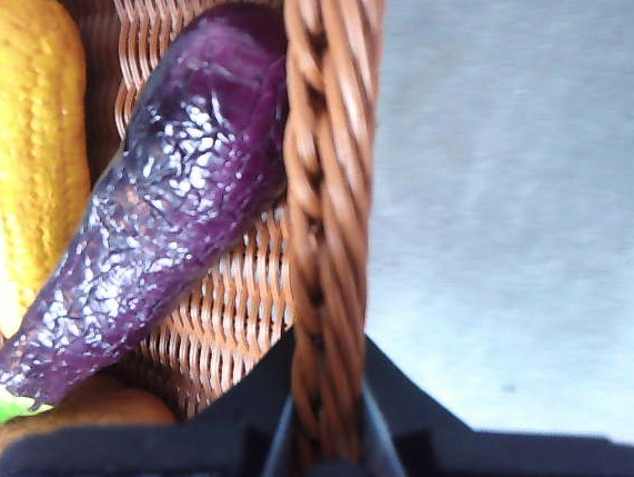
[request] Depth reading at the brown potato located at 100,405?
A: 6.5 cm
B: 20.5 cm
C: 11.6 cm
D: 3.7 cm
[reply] B
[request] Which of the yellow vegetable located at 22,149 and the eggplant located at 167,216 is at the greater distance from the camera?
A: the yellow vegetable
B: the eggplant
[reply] A
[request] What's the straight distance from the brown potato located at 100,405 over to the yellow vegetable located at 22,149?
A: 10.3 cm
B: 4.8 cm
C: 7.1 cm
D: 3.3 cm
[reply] A
